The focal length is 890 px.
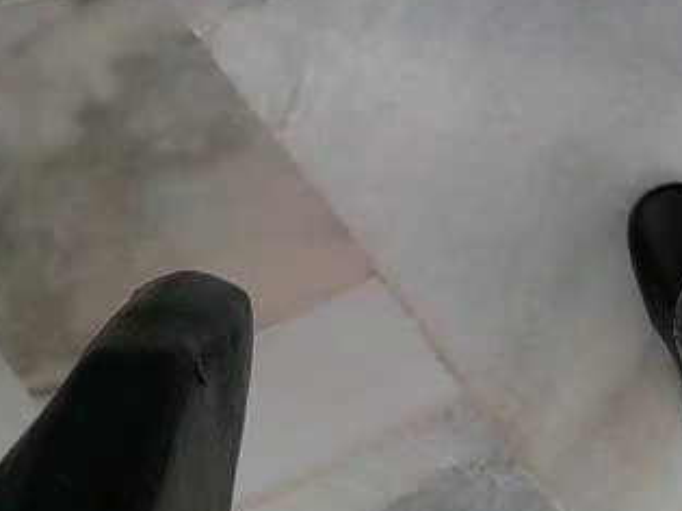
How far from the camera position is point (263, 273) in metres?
0.676

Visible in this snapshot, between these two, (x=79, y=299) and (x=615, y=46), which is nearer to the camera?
(x=615, y=46)

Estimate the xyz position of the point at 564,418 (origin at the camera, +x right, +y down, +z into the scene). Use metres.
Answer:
(0.164, 0.119, 0.631)

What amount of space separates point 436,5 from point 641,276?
0.240 meters

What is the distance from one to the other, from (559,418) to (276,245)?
247 mm

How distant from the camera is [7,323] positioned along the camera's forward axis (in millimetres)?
739

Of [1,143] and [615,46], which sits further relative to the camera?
[1,143]

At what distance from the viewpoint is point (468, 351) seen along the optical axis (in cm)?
64.3

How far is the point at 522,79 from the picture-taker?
611mm

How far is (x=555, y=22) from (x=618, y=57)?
0.050 m

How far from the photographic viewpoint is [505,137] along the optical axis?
61.9 centimetres

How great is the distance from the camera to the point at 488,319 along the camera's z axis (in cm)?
63.7

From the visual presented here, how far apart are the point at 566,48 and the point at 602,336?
0.206 meters

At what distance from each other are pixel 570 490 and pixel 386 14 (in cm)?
37.2

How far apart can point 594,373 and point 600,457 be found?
0.207 feet

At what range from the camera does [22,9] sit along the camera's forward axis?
699mm

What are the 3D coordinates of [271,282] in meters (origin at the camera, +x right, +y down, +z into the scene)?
(-0.051, 0.020, 0.675)

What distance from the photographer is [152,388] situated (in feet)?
0.229

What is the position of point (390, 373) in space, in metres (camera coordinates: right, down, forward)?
(0.039, 0.088, 0.660)

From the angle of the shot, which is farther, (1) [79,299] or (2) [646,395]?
(1) [79,299]

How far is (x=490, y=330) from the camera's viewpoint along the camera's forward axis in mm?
637
